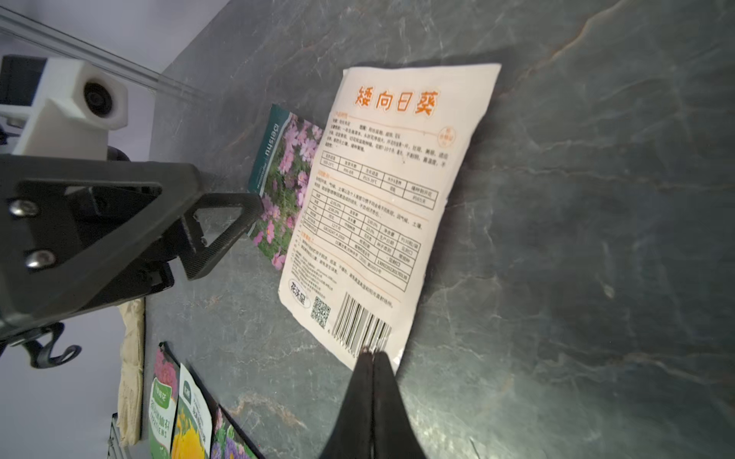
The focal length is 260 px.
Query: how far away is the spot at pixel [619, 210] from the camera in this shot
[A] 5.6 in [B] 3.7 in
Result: B
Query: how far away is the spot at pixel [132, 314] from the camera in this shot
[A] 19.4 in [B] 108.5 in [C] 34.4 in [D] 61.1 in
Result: A
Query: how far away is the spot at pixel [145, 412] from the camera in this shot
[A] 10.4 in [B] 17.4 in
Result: B
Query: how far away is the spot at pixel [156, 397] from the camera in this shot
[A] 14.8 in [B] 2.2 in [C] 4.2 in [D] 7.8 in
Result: A
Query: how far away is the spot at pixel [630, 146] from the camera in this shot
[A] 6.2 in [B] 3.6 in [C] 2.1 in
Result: B
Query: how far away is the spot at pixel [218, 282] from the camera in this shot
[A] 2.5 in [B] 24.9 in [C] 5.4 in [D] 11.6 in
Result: D
